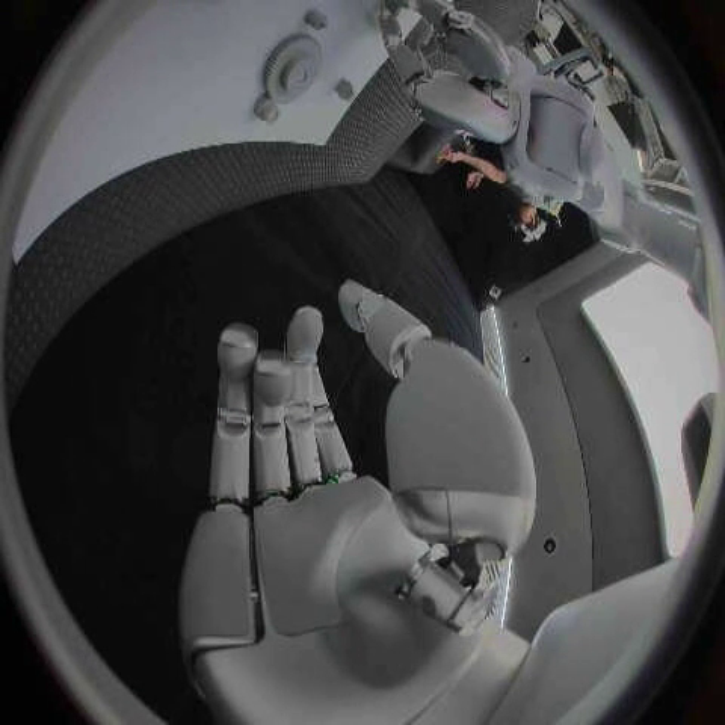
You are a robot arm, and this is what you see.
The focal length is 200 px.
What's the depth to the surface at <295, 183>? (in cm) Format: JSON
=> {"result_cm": 31.4}
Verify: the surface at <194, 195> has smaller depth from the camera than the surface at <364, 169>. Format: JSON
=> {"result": true}
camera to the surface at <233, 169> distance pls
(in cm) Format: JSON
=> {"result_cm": 17.3}
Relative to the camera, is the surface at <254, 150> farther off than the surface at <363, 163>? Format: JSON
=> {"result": false}
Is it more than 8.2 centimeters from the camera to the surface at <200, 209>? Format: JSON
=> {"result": true}
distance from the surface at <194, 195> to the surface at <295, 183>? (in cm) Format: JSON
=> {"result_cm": 21.3}
